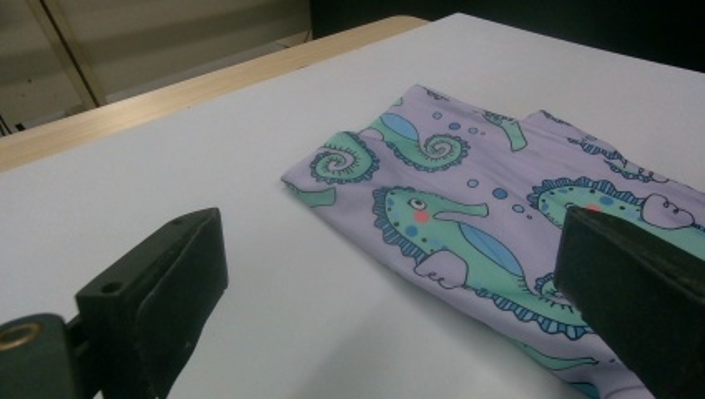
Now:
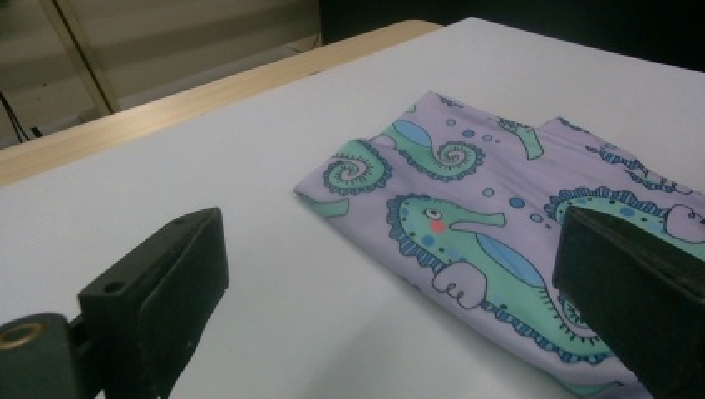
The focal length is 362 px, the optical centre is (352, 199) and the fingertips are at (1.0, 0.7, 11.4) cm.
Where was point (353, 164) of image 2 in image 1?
[341, 155]
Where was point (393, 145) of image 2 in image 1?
[380, 137]
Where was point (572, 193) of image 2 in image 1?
[554, 183]
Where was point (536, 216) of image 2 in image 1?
[517, 207]
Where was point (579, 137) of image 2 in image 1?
[561, 129]
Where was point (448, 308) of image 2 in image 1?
[429, 294]
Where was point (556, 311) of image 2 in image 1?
[534, 295]
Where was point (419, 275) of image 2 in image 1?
[402, 263]
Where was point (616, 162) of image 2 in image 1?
[596, 153]
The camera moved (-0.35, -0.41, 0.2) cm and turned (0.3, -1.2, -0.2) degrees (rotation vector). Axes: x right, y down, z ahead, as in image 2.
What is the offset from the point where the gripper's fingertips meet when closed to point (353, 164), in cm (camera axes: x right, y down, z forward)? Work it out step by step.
In image 1: (341, 155)
Lens distortion: small
Corrected for the turn = (341, 155) rotated by (-0.3, 1.2, 0.2) degrees = (349, 157)
Disparity in y = 157 - 164 = -7 px, too small to triangulate
Estimated depth ~ 22.4 cm
Right of the camera = (x - centre x) * depth / focal length = (353 - 352) * 22.4 / 362 = 0.1 cm
Down from the camera = (y - centre y) * depth / focal length = (164 - 199) * 22.4 / 362 = -2.2 cm
Offset = (right, down, depth) - fingertips = (0.1, -2.2, 22.4) - (1.0, 0.7, 11.4) = (-0.9, -2.9, 11.0) cm
Between the fingers? no
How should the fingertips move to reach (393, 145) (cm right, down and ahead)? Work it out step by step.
In image 1: (380, 137)
Lens distortion: small
Corrected for the turn = (380, 137) rotated by (-0.3, 1.2, 0.2) degrees = (388, 139)
Disparity in y = 139 - 145 = -6 px, too small to triangulate
Estimated depth ~ 25.7 cm
Right of the camera = (x - centre x) * depth / focal length = (393 - 352) * 25.7 / 362 = 2.9 cm
Down from the camera = (y - centre y) * depth / focal length = (145 - 199) * 25.7 / 362 = -3.8 cm
Offset = (right, down, depth) - fingertips = (2.9, -3.8, 25.7) - (1.0, 0.7, 11.4) = (1.9, -4.5, 14.3) cm
Between the fingers? no
